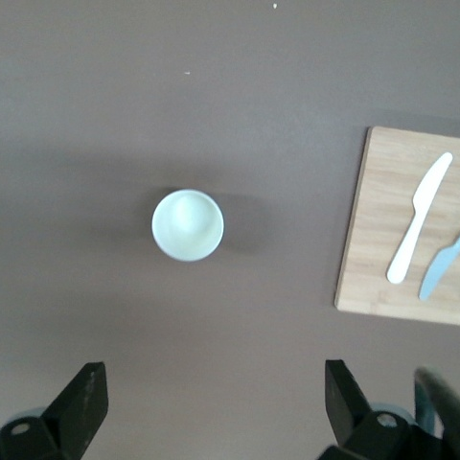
Operator: Is the gripper to the left of the white plastic knife at pixel (x=430, y=182) in the image? (Y/N)
Robot: Y.
Operator: At what distance from the camera does the white plastic knife at pixel (x=430, y=182) appear? Measure in cm. Number only.
Robot: 45.3
